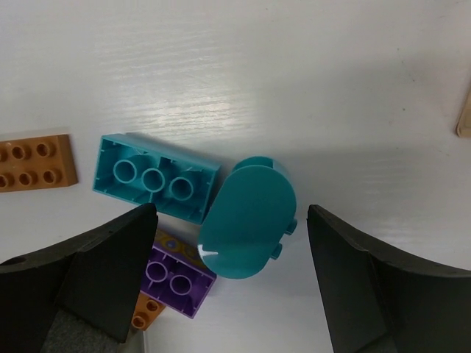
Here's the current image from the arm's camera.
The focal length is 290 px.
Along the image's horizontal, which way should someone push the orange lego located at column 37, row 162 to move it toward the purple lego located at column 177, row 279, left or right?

right

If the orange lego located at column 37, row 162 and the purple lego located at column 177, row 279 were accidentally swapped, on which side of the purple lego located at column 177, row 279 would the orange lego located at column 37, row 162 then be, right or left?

right

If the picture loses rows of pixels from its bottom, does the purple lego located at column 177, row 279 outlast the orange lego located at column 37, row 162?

no

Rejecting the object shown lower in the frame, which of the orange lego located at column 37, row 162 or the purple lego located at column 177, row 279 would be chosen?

the orange lego

